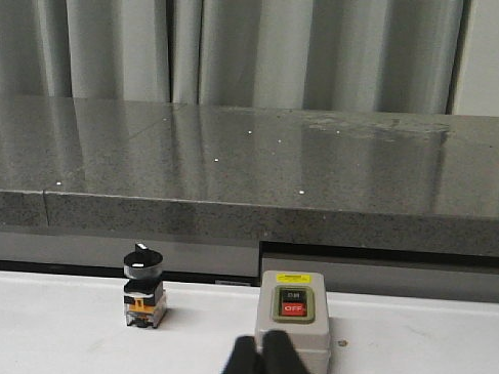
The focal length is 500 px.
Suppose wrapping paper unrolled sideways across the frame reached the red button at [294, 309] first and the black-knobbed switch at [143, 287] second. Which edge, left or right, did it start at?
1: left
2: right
2

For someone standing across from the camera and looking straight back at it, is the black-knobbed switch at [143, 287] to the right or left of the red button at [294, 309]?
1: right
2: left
1

